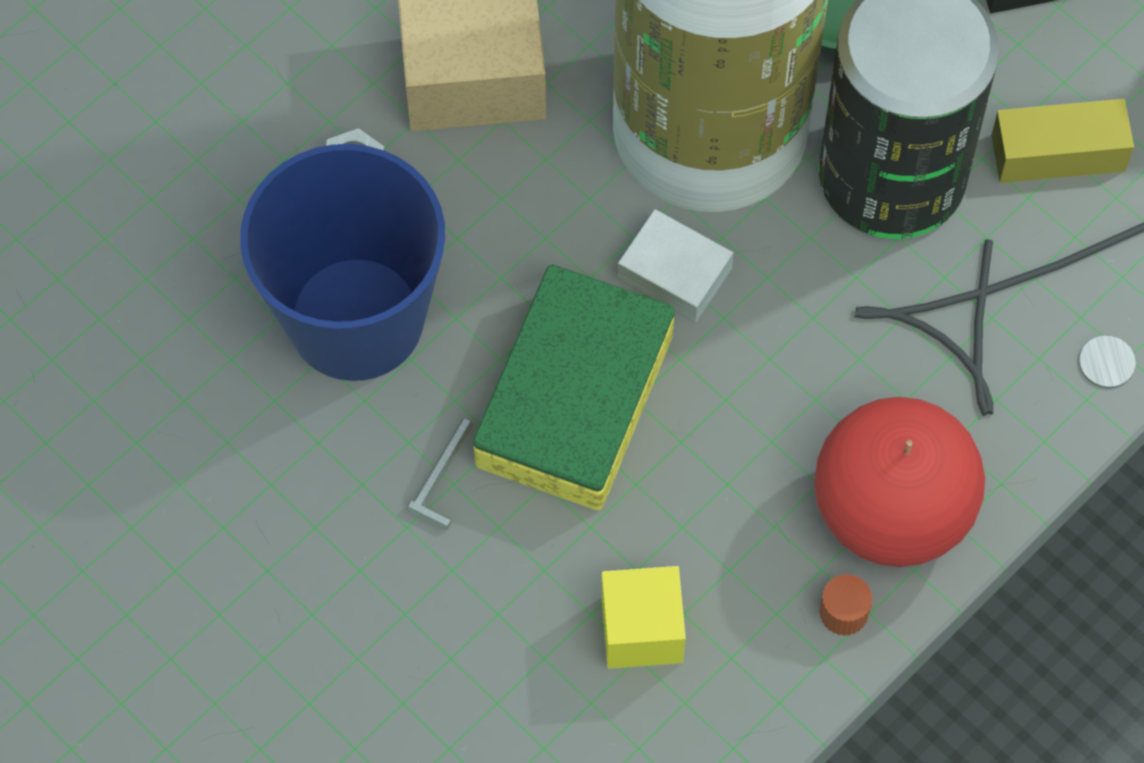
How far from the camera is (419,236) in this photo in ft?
4.349

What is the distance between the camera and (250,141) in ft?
4.590

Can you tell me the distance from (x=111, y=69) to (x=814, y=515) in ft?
1.245

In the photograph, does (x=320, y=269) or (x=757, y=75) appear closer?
(x=757, y=75)

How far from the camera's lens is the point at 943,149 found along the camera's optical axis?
1.301m

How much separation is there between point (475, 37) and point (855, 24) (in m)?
0.182

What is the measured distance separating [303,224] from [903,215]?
259mm

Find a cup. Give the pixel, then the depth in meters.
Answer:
[346, 255], 1.368 meters

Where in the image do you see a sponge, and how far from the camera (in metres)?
(574, 387), 1.320 metres

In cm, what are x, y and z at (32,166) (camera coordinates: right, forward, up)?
(-24.1, 139.4, 9.6)

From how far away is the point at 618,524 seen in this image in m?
1.326

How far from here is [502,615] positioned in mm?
1310

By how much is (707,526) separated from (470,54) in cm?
23.2

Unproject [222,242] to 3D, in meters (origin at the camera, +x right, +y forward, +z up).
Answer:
(-0.154, 1.379, 0.061)

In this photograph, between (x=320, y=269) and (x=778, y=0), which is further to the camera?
(x=320, y=269)

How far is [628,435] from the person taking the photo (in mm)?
1328

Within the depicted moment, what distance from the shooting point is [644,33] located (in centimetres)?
126.7

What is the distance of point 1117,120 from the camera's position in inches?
54.16

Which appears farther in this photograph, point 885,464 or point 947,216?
point 947,216
